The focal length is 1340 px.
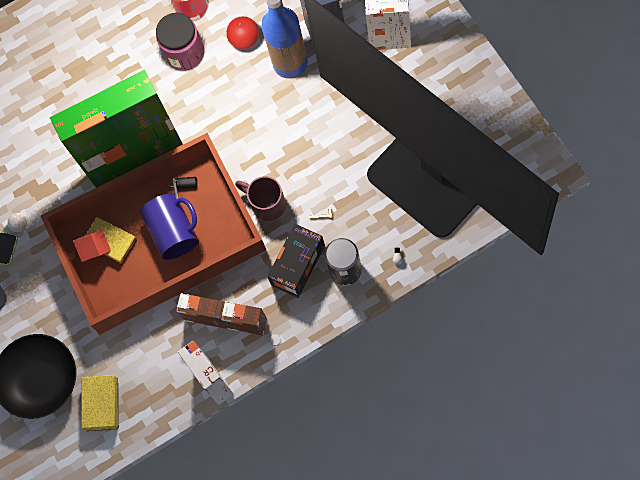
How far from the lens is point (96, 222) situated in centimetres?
275.9

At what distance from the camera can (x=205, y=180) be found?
2790 mm

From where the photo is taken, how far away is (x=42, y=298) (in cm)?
275.0

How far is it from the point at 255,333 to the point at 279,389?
78.9 cm

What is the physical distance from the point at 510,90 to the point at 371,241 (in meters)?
0.44

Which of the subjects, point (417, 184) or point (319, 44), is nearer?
point (319, 44)

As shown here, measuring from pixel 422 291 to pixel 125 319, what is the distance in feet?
3.35

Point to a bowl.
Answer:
(36,376)

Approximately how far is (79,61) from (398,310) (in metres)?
1.09

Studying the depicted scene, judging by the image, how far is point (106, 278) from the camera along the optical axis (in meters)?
2.75

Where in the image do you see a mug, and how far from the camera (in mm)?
(170, 225), 2681 mm

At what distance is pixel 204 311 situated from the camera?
2.62 meters

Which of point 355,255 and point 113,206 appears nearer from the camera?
point 355,255

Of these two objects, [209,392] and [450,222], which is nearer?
[209,392]

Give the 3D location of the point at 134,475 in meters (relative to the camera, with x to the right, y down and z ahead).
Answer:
(-0.474, 0.601, 3.413)

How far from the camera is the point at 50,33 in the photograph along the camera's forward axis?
9.593 ft

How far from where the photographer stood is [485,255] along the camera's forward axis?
3500 millimetres

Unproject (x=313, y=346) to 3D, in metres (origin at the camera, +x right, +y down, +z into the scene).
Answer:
(-0.013, 0.213, 2.672)

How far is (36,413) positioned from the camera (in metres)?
2.65
